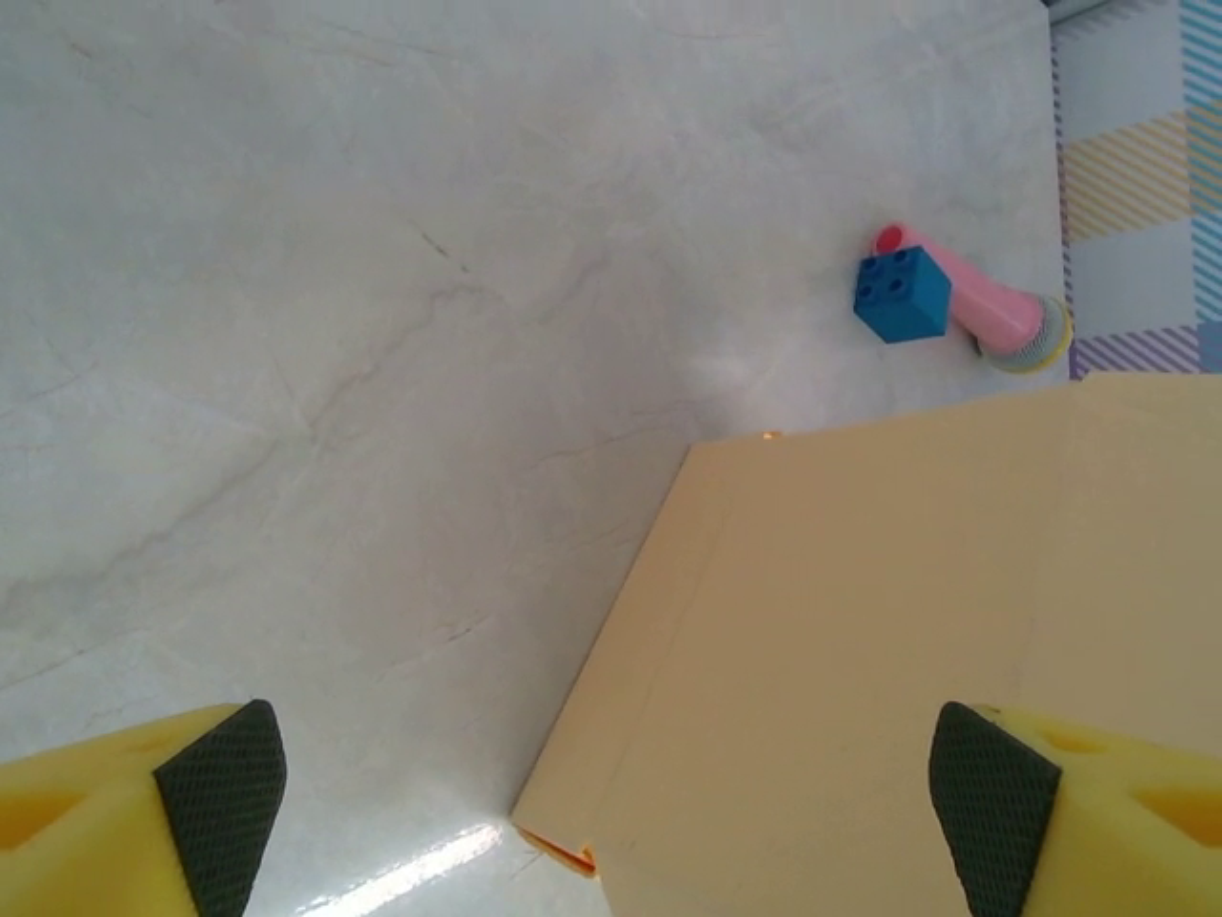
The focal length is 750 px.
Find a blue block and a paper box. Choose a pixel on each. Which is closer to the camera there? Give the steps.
Blue block: at (902, 297), depth: about 36.2 cm
Paper box: at (1016, 549), depth: about 16.9 cm
Comparison: 16.9 < 36.2
Closer: paper box
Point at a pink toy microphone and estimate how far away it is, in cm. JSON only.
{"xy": [1020, 329], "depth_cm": 44.2}
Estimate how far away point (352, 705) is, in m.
0.20
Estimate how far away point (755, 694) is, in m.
0.19
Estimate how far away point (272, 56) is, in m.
0.19
